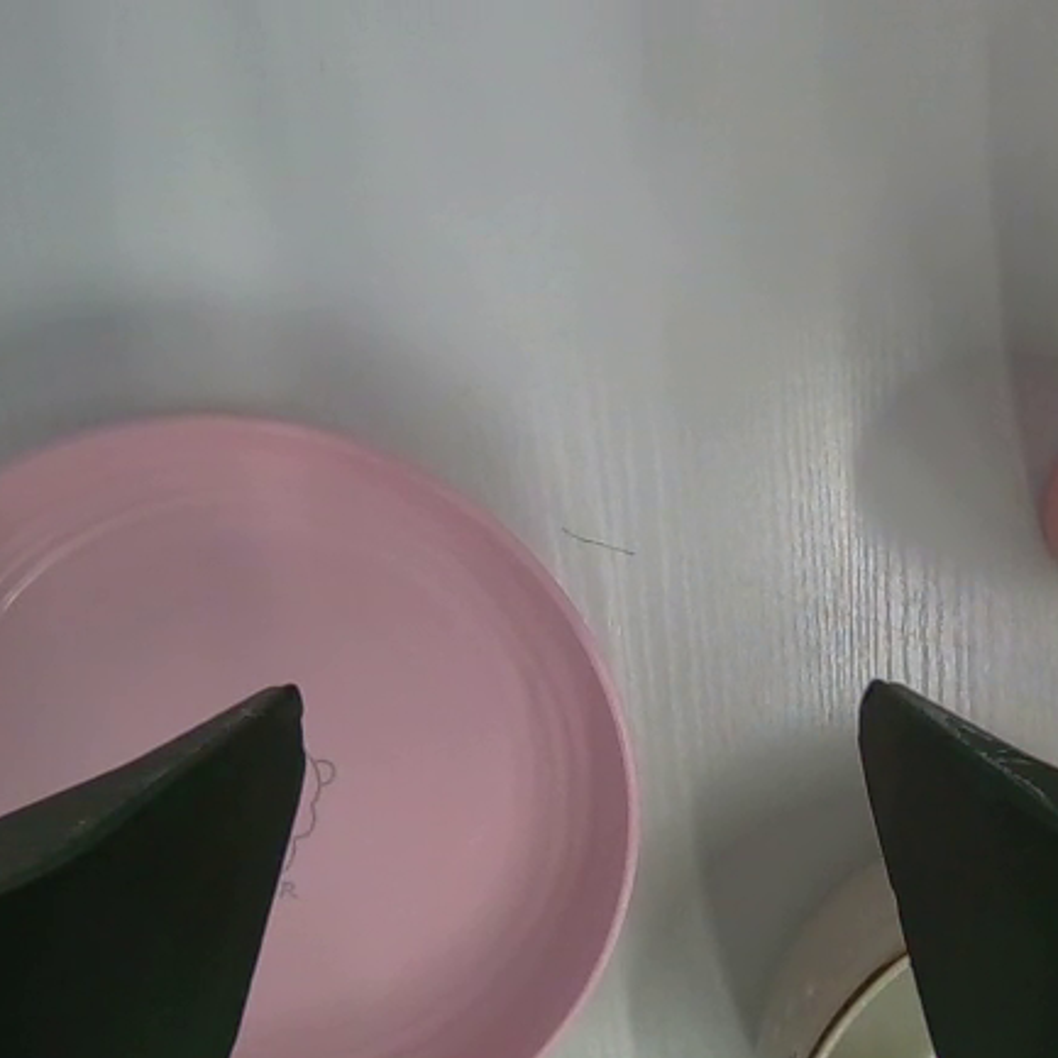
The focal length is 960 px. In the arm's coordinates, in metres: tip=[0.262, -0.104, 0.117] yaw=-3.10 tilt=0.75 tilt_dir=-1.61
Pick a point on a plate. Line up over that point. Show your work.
Plate: at (152, 572)
Going straight down, the gripper lands at: (557, 622)
Offset right in the picture ≈ -0.102 m
Offset up in the picture ≈ 0.011 m
Picture right, in the arm's axes = (cos(yaw), sin(yaw)) = (cos(-3.10), sin(-3.10)) = (-0.999, -0.042)
Picture up, in the arm's axes = (-sin(yaw), cos(yaw)) = (0.042, -0.999)
Move = offset right * picture right + offset up * picture up = -0.102 * (-0.999, -0.042) + 0.011 * (0.042, -0.999) = (0.102, -0.007) m
New position = tip + move = (0.262, -0.104) + (0.102, -0.007) = (0.364, -0.111) m
Length of the move = sqrt(0.102^2 + (-0.007)^2) = 0.102 m
Lined up to begin with (within 0.02 m)? 0.102 >= 0.02, so no
